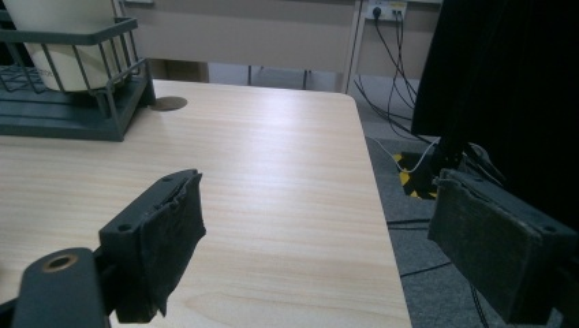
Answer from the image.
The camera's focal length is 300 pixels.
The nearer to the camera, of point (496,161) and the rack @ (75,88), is the rack @ (75,88).
